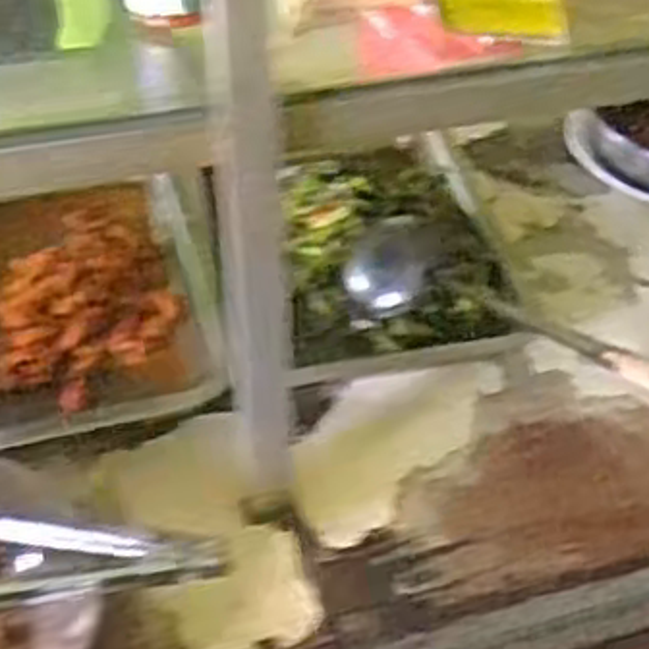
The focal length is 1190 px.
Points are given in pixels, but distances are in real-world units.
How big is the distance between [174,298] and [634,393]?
303mm

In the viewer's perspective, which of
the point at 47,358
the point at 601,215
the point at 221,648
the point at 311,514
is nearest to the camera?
the point at 221,648

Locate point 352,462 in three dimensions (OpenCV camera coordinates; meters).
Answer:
(0.017, 0.080, 0.703)

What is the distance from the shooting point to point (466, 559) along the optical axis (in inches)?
25.38

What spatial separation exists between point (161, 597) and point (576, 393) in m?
0.28

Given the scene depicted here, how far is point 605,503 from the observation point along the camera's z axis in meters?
0.68

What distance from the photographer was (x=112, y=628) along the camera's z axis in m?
0.62

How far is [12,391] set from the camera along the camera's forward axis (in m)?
0.73

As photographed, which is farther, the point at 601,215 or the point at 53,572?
the point at 601,215

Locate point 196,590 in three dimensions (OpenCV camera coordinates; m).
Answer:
(-0.065, 0.135, 0.635)

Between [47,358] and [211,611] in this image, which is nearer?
[211,611]

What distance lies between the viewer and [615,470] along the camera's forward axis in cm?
69.0

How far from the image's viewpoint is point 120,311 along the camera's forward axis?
78.1 cm

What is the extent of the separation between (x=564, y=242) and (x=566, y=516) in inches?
10.24

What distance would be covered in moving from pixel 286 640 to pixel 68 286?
278 mm

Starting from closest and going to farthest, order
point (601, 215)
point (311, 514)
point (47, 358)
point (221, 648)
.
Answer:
point (221, 648)
point (311, 514)
point (47, 358)
point (601, 215)

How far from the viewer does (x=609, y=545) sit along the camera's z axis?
2.172ft

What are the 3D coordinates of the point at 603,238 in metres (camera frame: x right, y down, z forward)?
(0.206, -0.063, 0.863)

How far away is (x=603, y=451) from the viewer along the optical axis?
27.49 inches

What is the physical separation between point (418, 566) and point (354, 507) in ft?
0.19

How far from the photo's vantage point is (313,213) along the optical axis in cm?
79.8

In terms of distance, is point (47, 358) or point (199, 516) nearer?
point (199, 516)

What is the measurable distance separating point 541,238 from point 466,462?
0.24 meters
